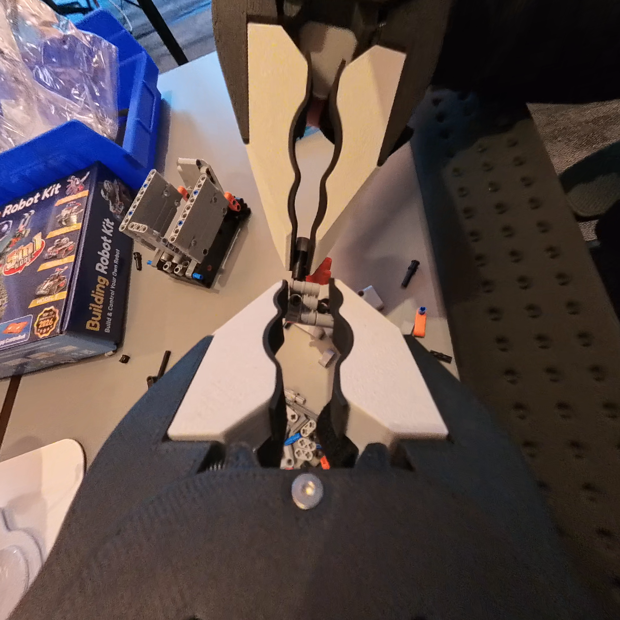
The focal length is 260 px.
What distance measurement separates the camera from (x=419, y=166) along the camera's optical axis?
0.823 feet

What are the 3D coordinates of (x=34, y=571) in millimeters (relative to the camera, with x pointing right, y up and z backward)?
(-254, -241, -240)

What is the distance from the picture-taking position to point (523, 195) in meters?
0.21

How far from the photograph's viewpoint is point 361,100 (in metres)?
0.11

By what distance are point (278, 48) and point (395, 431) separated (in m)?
0.14

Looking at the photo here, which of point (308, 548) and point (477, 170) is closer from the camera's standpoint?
point (308, 548)

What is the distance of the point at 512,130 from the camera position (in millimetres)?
224

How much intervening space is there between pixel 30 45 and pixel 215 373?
53.9 cm

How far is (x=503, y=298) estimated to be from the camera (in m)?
0.19

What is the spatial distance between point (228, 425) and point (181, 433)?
11mm

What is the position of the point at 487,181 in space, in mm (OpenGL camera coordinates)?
(148, 107, -217)

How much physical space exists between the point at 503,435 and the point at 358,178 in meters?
0.11

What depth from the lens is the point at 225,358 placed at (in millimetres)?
84

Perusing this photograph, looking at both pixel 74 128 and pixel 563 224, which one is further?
pixel 74 128

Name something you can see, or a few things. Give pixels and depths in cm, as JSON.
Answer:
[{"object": "grey table", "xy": [362, 214], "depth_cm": 26.3}, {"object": "blue bin", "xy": [100, 140], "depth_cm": 29.7}, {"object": "small grey connector block", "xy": [307, 303], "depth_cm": 14.0}, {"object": "dark blue kit box", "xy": [60, 261], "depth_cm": 27.8}]

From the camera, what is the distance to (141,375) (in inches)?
11.04

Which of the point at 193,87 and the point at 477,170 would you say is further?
the point at 193,87

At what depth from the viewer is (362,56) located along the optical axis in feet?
0.34
